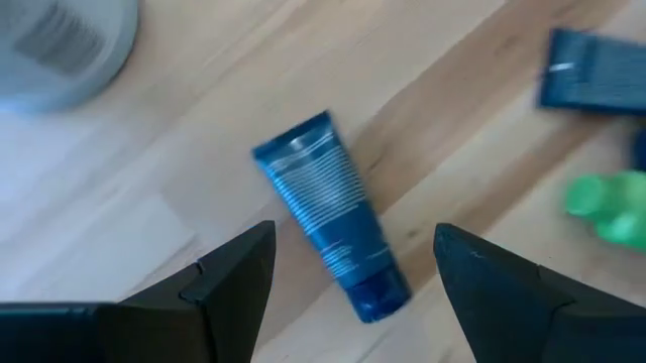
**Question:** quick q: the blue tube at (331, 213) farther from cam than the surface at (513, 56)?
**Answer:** No

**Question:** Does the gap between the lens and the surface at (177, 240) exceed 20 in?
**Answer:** No

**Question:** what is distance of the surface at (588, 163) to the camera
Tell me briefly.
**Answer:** I'd say 7.2 in.

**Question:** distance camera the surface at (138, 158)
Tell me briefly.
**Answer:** 6.6 in or so.

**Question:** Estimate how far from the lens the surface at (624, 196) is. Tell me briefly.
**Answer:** The surface at (624, 196) sits about 6.3 in away.

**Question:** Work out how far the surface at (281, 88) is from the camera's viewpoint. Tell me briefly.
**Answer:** The surface at (281, 88) sits about 6.9 in away.

